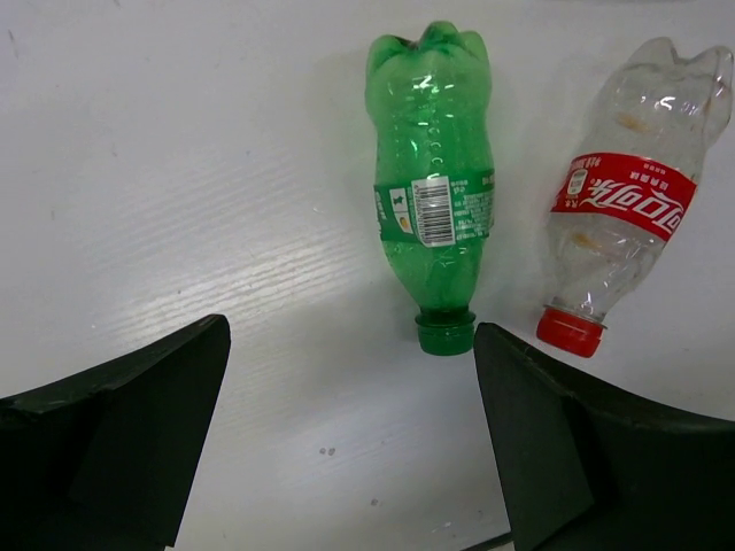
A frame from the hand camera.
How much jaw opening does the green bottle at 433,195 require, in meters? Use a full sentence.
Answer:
To grasp the green bottle at 433,195, the gripper must open about 0.056 m.
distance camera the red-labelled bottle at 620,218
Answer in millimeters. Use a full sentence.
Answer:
The camera sees the red-labelled bottle at 620,218 at a depth of 204 mm.
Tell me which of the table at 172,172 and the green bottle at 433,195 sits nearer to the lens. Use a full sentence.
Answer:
Between the table at 172,172 and the green bottle at 433,195, the one more in the foreground is the green bottle.
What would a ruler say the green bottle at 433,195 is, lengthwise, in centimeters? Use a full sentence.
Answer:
The actual length of the green bottle at 433,195 is close to 15.6 cm.
